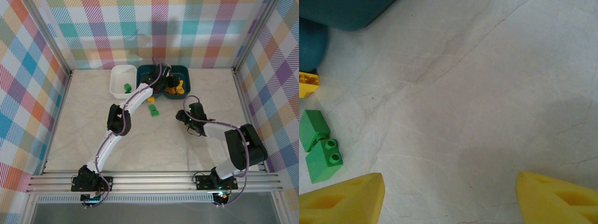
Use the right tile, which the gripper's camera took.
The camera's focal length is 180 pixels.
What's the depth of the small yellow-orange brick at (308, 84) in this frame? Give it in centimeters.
21.3 cm
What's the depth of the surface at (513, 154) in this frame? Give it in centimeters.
10.2 cm
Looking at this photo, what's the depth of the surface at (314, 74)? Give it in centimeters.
22.3 cm
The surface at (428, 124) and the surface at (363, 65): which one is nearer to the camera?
the surface at (428, 124)
